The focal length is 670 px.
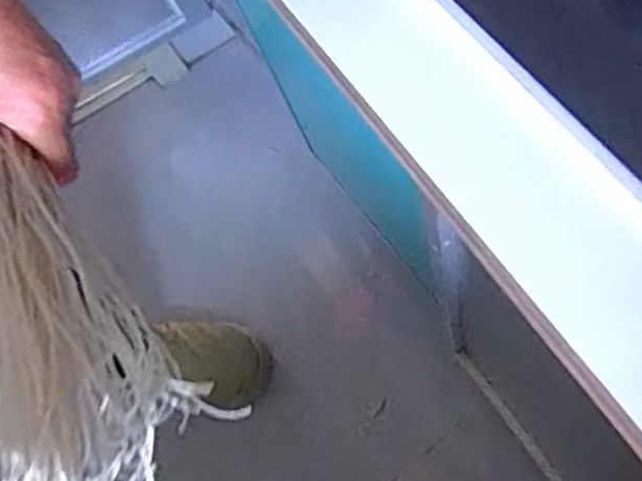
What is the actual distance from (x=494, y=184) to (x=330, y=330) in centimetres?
83.8

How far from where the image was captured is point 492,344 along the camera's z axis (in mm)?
853

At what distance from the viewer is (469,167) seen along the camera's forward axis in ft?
0.96

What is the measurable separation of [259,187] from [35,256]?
34.64 inches

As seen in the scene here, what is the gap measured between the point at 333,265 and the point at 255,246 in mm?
140

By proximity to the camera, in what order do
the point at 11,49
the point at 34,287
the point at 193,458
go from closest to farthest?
the point at 34,287 < the point at 11,49 < the point at 193,458

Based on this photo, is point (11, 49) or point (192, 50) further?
point (192, 50)

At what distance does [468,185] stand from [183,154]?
3.197ft

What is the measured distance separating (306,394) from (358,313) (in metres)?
0.14

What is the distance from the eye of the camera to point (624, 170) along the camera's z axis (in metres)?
0.24

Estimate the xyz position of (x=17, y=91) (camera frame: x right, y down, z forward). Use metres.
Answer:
(-0.138, -0.072, 0.329)

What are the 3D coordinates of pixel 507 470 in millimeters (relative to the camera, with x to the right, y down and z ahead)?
(315, 369, 1140)

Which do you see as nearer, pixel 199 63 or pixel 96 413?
pixel 96 413

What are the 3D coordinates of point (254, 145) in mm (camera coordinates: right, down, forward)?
(-107, -168, 1157)

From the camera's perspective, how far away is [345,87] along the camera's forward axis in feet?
0.94

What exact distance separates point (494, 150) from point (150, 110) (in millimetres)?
1032

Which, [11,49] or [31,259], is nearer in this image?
[31,259]

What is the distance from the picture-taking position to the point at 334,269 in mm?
1111

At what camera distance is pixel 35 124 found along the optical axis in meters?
0.33

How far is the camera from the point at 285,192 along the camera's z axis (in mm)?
1138

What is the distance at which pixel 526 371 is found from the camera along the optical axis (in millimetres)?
845

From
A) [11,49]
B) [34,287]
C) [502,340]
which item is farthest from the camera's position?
[502,340]

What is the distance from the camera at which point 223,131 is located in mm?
1175
